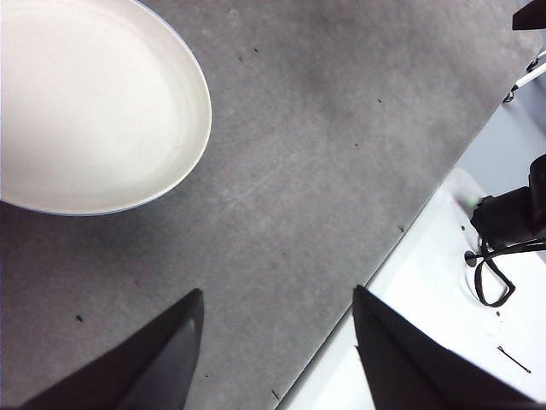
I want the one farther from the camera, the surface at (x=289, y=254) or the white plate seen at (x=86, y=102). surface at (x=289, y=254)
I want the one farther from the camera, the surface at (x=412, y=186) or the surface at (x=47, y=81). surface at (x=412, y=186)
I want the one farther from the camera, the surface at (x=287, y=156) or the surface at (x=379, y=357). surface at (x=287, y=156)
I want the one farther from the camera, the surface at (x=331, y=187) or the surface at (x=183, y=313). surface at (x=331, y=187)
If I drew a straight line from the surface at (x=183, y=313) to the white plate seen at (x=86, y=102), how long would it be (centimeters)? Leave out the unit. 26.1
